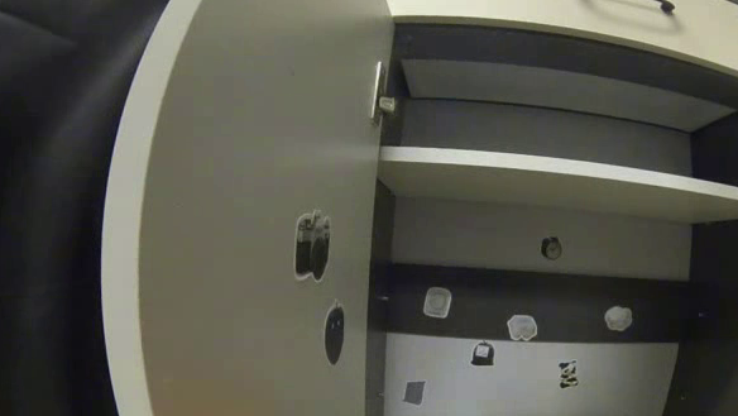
### How much is the distance from point (279, 79) to point (544, 414)?
1) 0.637 m
2) 0.173 m
3) 0.332 m
4) 0.090 m
1

### Report the depth value at point (279, 79).
1) 0.245 m
2) 0.402 m
3) 0.149 m
3

### Which is closer to the camera if you compare point (597, 239) and point (271, 238)?
1) point (271, 238)
2) point (597, 239)
1

### Camera-to-point (383, 285) range?
1) 4.078 m
2) 2.078 m
3) 0.540 m
4) 1.059 m
3

### How far away does point (346, 344) sit from the point where this was shot?
1) 0.063 m
2) 0.128 m
3) 0.031 m
4) 0.259 m
4

### Find the distance between point (469, 206) and the camera.
1) 0.582 m
2) 1.195 m
3) 2.452 m
1

### distance camera point (544, 414)
1) 0.514 m
2) 2.023 m
3) 1.281 m
4) 0.811 m
1

### Calculate the distance from point (346, 344) to point (597, 239).
1) 0.459 m
2) 0.743 m
1

